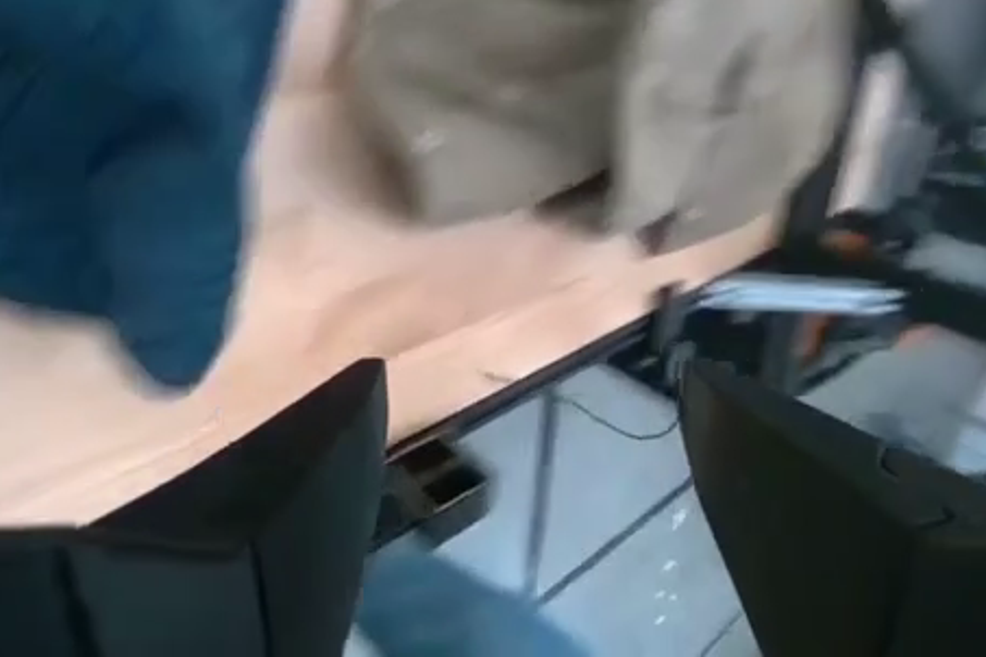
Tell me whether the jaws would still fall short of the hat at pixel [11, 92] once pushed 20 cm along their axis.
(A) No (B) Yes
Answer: (A) No
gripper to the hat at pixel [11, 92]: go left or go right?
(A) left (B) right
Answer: (A) left
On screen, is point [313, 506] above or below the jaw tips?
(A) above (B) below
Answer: (B) below
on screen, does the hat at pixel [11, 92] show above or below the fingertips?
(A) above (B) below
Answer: (A) above
